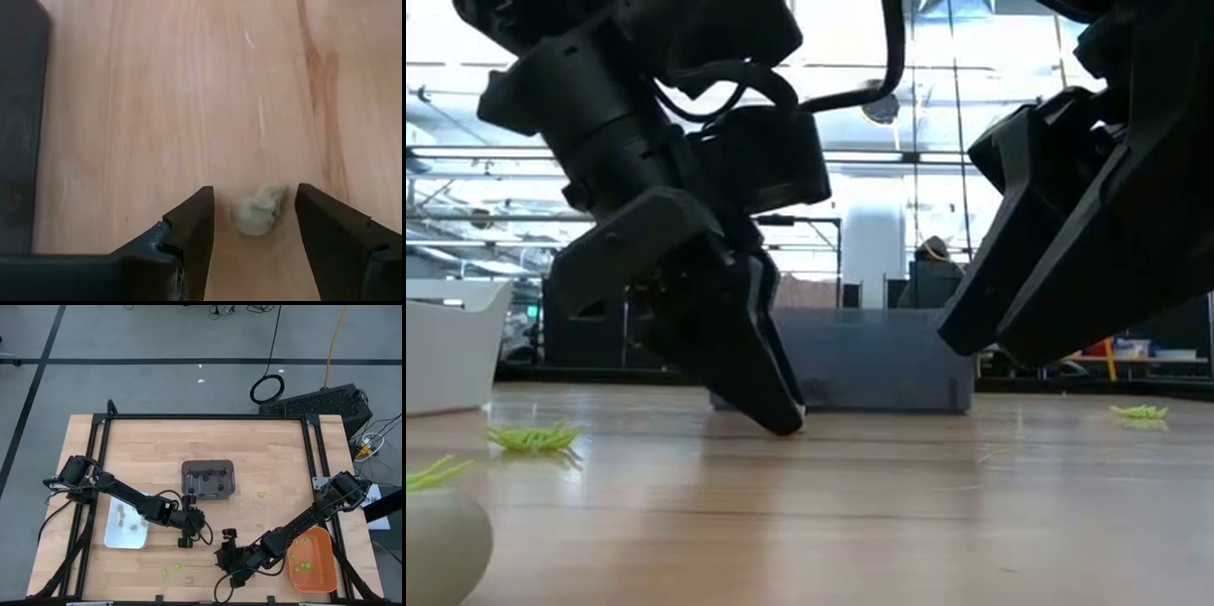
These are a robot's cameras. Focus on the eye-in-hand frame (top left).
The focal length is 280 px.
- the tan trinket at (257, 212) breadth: 1.3 cm.
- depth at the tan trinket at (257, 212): 9.9 cm.
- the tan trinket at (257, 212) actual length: 2.0 cm.
